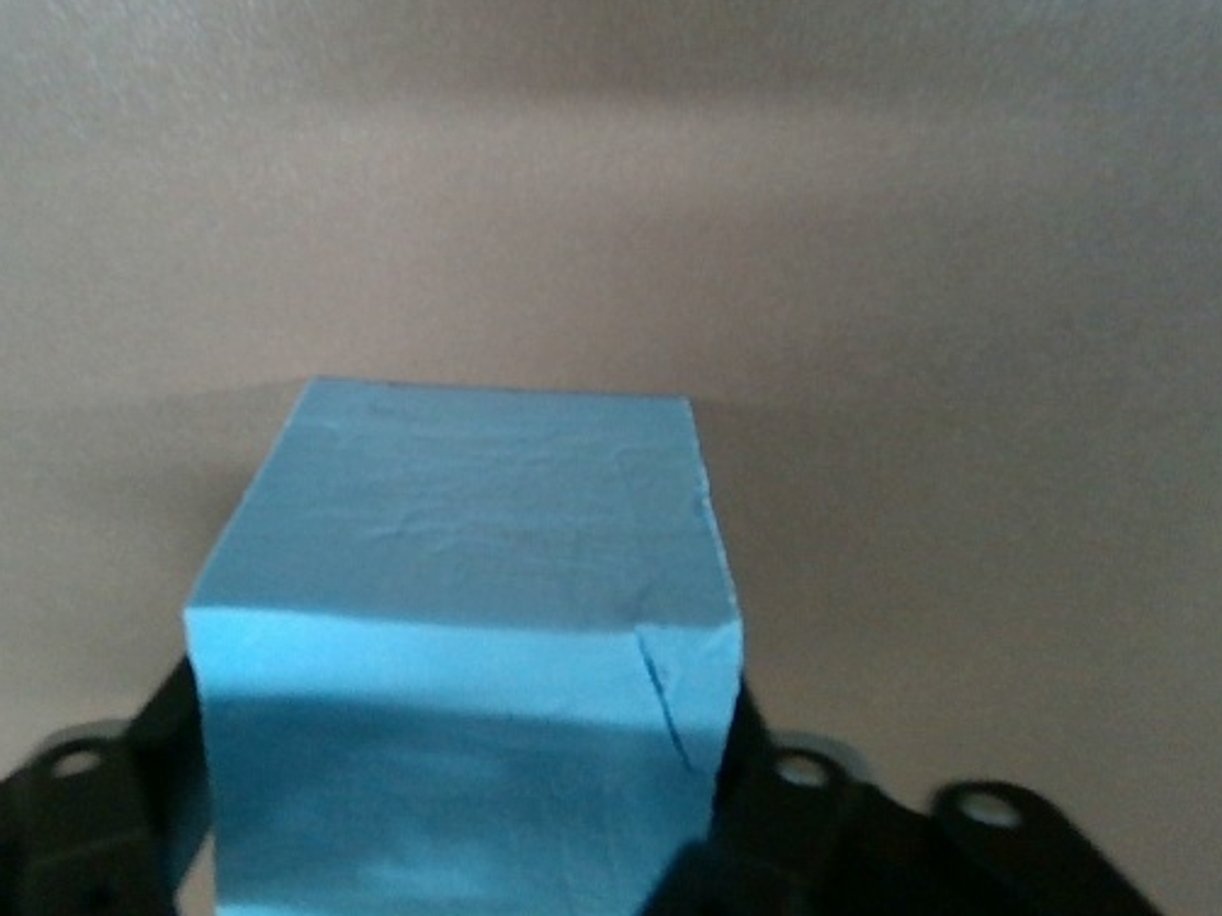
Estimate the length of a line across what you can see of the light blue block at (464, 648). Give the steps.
True size ≈ 6.1 cm
Endpoints: (190, 648), (739, 648)
Apparent size = 739 − 190 = 549 px
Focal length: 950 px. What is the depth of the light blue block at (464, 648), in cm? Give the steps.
Distance = focal length × true size / apparent size = 950 × 6.1 / 549 = 10.6 cm
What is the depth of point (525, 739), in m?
0.107
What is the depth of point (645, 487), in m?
0.126
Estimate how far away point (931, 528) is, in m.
0.154
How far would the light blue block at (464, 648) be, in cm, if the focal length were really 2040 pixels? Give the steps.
Distance = focal length × true size / apparent size = 2040 × 6.1 / 549 = 22.7 cm
